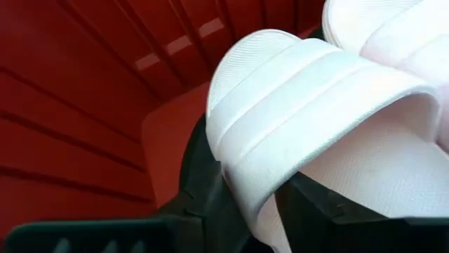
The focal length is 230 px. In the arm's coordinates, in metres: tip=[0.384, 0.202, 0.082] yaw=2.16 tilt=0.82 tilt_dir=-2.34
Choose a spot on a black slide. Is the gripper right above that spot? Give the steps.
Black slide: at (204, 176)
Spot straight below the gripper: (247, 168)
Gap right in the image: about -0.013 m
Gap up in the image: about -0.008 m
Image right, in the arm's axes = (cos(yaw), sin(yaw)) = (cos(2.16), sin(2.16)) = (-0.556, 0.831)
Image up, in the arm's axes = (-sin(yaw), cos(yaw)) = (-0.831, -0.556)
Move = gap right * image right + gap up * image up = -0.013 * (-0.556, 0.831) + (-0.008) * (-0.831, -0.556) = (0.014, -0.006) m
Target = tip + move = (0.384, 0.202) + (0.014, -0.006) = (0.398, 0.196) m
Distance to move = sqrt(0.014^2 + (-0.006)^2) = 0.015 m
Lined up (within 0.02 m)? 0.015 < 0.02, so yes
